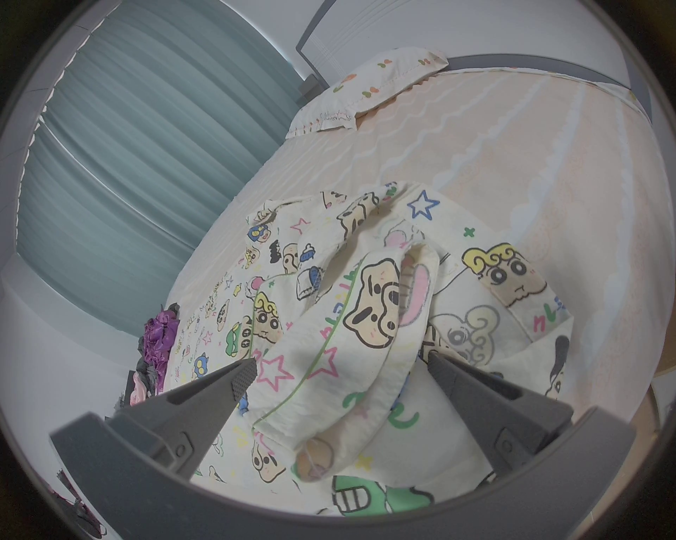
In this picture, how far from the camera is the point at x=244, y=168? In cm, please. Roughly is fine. Depth: 121 cm.
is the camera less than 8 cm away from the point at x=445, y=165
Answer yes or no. No.
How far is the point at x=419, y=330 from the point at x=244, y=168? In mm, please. Just about 1589 mm.
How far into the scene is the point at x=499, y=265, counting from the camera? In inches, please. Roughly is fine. 3 in or so.
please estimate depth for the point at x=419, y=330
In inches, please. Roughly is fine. It's roughly 3 in from the lens.
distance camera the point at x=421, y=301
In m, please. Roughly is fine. The depth is 0.09 m.
